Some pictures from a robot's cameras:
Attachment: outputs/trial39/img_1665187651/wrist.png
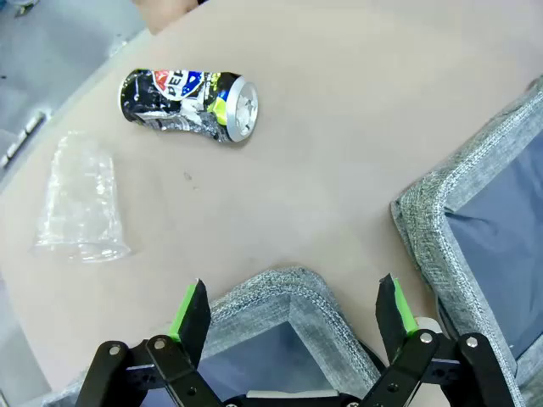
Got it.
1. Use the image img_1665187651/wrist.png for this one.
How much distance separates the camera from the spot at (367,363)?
Depth: 141 mm.
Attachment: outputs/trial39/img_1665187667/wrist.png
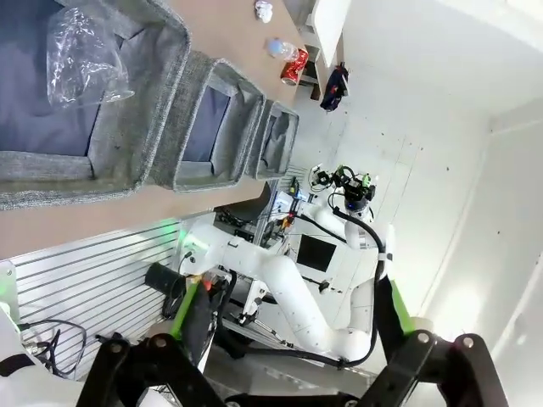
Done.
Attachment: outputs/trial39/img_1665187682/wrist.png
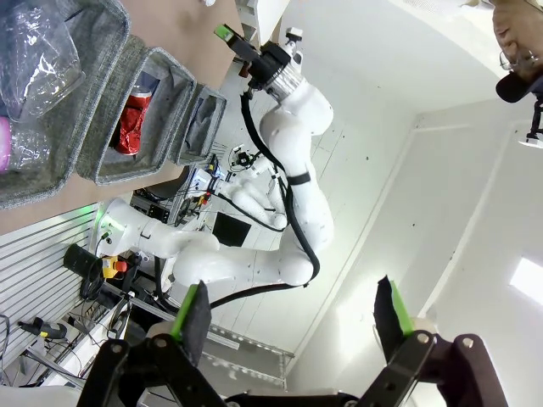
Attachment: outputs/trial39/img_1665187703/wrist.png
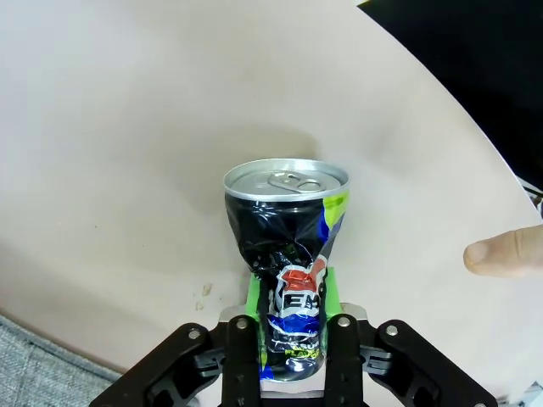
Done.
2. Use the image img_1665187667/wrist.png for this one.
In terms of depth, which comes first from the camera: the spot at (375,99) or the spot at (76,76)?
It's the spot at (76,76).
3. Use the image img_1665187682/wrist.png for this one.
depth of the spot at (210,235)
I'd say 1020 mm.
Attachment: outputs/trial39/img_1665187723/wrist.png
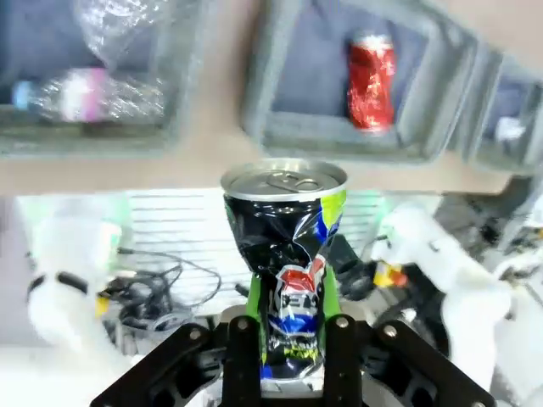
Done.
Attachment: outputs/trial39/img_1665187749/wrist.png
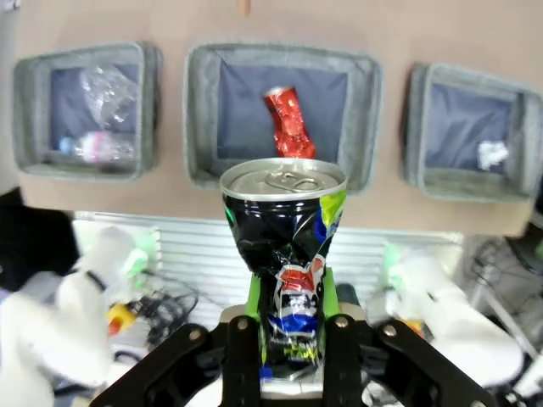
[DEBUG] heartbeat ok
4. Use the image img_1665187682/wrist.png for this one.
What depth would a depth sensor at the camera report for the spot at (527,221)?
Around 1473 mm.
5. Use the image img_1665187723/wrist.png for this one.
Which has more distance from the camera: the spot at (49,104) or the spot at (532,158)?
The spot at (532,158) is deeper.
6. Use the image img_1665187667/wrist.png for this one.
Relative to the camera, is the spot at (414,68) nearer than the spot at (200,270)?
No
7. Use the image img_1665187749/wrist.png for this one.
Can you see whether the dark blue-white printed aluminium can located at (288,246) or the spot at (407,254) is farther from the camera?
The spot at (407,254) sits farther back.
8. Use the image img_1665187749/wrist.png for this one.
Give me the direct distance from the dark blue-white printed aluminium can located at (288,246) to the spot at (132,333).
My estimate is 947 mm.
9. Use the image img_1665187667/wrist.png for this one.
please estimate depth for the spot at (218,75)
Roughly 545 mm.
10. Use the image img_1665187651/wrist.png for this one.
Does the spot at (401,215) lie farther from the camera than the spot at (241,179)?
No
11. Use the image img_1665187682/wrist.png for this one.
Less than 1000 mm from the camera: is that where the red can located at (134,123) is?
Yes
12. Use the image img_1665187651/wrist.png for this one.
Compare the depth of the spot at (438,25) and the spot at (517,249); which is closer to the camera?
The spot at (517,249) sits closer.
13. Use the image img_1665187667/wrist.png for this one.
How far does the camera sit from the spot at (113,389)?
About 75 mm.
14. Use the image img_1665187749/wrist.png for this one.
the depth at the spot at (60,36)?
It's about 416 mm away.
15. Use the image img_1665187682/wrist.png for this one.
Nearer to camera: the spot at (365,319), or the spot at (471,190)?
The spot at (471,190) is closer.
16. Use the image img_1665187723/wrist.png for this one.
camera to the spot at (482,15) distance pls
353 mm.
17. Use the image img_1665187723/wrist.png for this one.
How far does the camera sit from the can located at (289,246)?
113 mm from the camera.
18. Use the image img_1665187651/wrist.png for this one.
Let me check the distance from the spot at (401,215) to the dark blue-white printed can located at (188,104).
The distance is about 183 mm.
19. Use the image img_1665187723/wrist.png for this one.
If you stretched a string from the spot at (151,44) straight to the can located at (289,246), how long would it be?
Close to 272 mm.
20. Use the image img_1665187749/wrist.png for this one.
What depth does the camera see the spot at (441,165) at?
It's about 520 mm away.
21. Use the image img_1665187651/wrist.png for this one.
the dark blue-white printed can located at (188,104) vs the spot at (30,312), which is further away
Probably the spot at (30,312).
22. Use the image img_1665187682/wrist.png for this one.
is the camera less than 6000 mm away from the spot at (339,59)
Yes
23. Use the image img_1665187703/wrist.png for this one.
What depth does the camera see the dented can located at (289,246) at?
About 117 mm.
